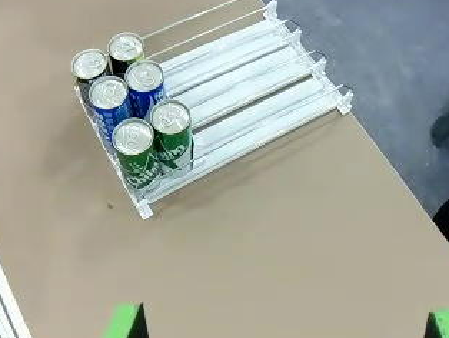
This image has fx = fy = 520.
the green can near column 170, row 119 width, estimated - 47 millimeters.
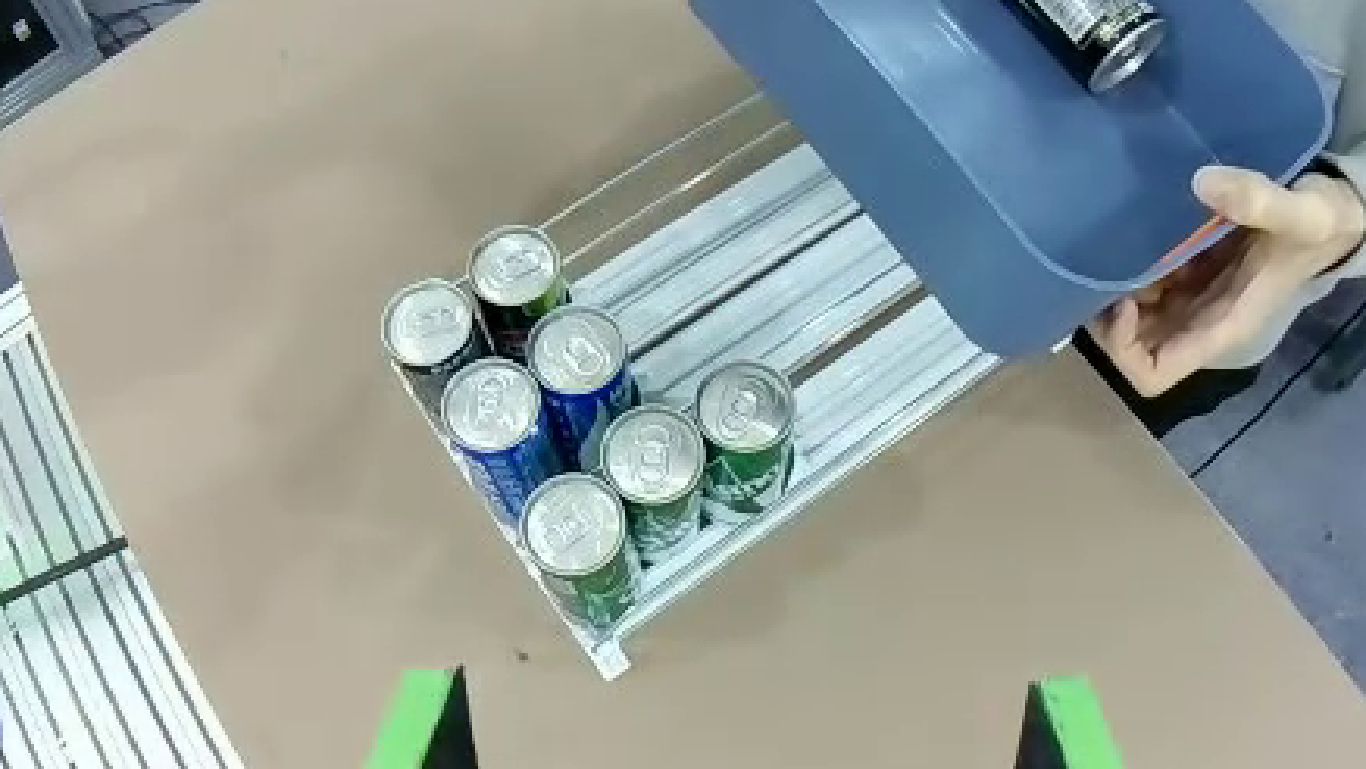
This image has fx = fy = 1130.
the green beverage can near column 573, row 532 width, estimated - 46 millimeters.
